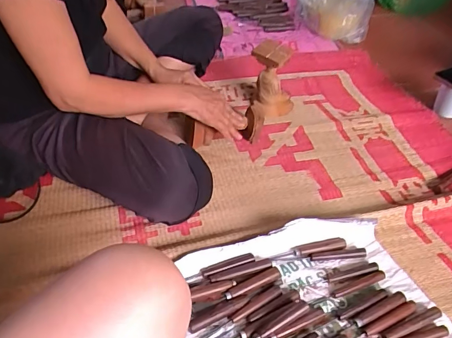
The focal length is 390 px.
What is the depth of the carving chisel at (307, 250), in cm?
76.1
